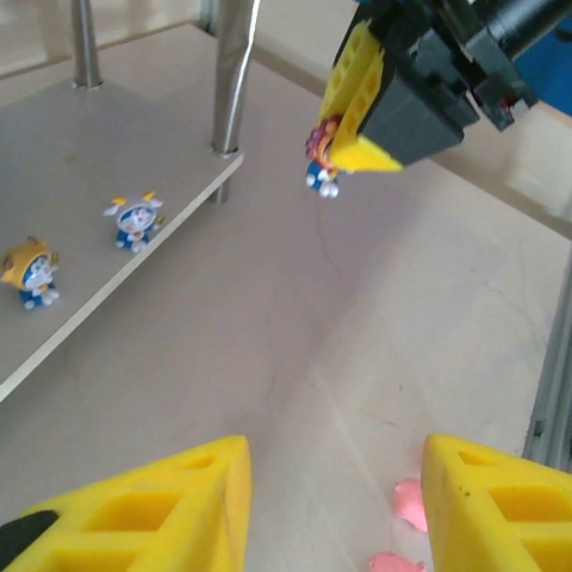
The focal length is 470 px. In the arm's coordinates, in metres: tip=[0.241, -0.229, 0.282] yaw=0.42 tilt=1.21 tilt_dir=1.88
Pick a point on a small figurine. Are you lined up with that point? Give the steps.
Small figurine: pixel (28, 265)
Spot straight below the gripper: below the picture
Error right in the picture ≈ -0.153 m
Error up in the picture ≈ 0.167 m
Picture right, in the arm's axes = (cos(yaw), sin(yaw)) = (cos(0.42), sin(0.42)) = (0.913, 0.408)
Picture up, in the arm's axes = (-sin(yaw), cos(yaw)) = (-0.408, 0.913)
Move = error right × picture right + error up × picture up = -0.153 × (0.913, 0.408) + 0.167 × (-0.408, 0.913) = (-0.208, 0.090) m
Goal = tip + move = (0.241, -0.229) + (-0.208, 0.090) = (0.033, -0.139) m
Distance to move = √((-0.208)² + 0.090²) = 0.227 m
Lined up (within 0.02 m)? 0.227 ≥ 0.02, so no
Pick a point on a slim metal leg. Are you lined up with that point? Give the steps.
Slim metal leg: pixel (229, 26)
Spot straight below the gripper: below the picture
Error right in the picture ≈ -0.070 m
Error up in the picture ≈ 0.392 m
Picture right, in the arm's axes = (cos(yaw), sin(yaw)) = (cos(0.42), sin(0.42)) = (0.913, 0.408)
Picture up, in the arm's axes = (-sin(yaw), cos(yaw)) = (-0.408, 0.913)
Move = error right × picture right + error up × picture up = -0.070 × (0.913, 0.408) + 0.392 × (-0.408, 0.913) = (-0.224, 0.329) m
Goal = tip + move = (0.241, -0.229) + (-0.224, 0.329) = (0.017, 0.100) m
Distance to move = √((-0.224)² + 0.329²) = 0.398 m
Lined up (within 0.02 m)? 0.398 ≥ 0.02, so no
